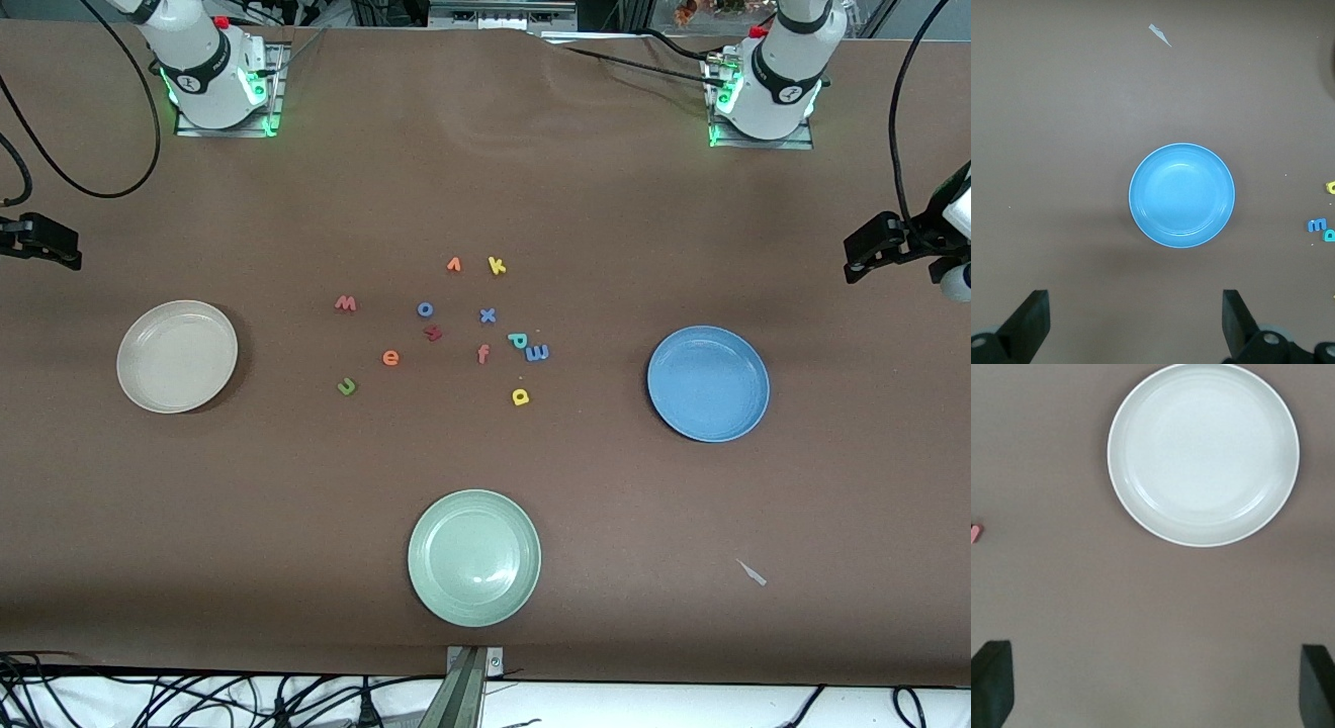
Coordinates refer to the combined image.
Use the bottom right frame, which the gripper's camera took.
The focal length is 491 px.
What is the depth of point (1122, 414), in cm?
49.7
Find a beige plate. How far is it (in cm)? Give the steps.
Location: (1205, 453)
Edge pixels: (1106, 453), (1300, 453)
Apparent size = 1300 - 1106 = 194 px
True size ~ 20.0 cm
Depth = focal length * true size / apparent size = 491 * 20.0 / 194 = 50.6 cm
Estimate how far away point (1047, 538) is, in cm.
55.9
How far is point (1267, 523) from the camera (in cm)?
55.0
